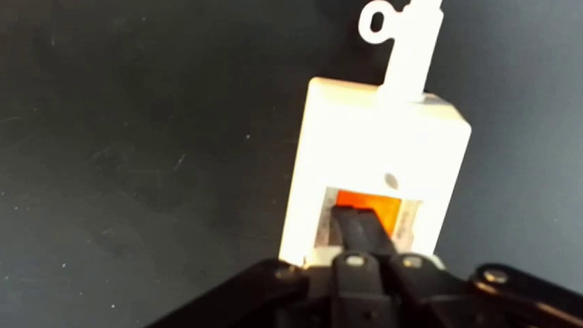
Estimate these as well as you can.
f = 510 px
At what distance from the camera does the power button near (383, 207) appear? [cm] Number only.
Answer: 17.6
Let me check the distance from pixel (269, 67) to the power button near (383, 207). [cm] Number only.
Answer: 6.6
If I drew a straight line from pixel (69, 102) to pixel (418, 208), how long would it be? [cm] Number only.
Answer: 13.6
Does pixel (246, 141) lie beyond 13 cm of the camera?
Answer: yes
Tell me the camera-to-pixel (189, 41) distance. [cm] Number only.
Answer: 18.7
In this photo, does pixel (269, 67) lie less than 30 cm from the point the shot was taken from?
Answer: yes
